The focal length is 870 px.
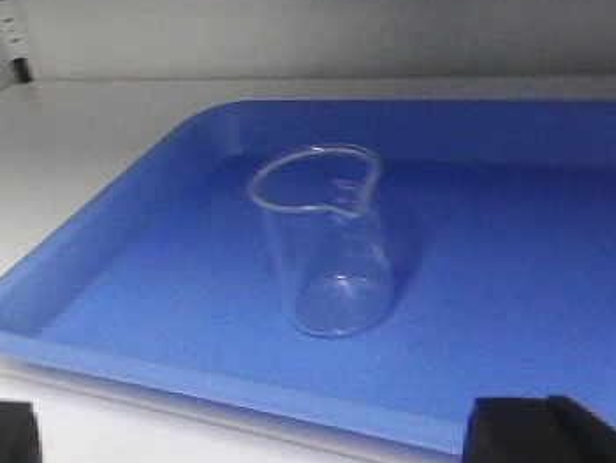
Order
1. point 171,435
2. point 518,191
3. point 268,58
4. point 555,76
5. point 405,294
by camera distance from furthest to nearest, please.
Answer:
1. point 268,58
2. point 555,76
3. point 518,191
4. point 405,294
5. point 171,435

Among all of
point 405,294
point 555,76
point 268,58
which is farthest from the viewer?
point 268,58

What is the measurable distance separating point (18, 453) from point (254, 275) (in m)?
0.360

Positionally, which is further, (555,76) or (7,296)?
(555,76)

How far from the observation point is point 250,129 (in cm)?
58.0

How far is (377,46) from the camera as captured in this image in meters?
0.651

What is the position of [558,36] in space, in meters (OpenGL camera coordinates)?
(0.165, 0.129, -0.590)

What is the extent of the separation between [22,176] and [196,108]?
0.144 meters

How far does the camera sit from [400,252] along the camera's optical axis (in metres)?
0.450

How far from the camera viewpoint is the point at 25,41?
802 millimetres

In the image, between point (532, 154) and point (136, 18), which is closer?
point (532, 154)

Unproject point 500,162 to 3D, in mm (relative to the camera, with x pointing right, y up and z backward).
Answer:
(109, 39, -505)

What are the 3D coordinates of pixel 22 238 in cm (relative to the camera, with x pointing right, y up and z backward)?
(-18.5, -0.5, -55.6)

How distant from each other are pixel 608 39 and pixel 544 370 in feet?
0.970

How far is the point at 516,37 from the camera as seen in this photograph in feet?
1.978

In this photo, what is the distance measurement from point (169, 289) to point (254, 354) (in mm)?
80

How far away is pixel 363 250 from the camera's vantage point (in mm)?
380

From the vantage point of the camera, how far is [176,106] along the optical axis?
0.693m

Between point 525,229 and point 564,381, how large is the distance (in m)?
0.108

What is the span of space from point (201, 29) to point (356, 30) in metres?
0.138

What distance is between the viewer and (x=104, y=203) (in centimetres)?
50.0

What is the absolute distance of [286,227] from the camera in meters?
0.373

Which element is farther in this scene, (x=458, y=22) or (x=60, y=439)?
(x=458, y=22)
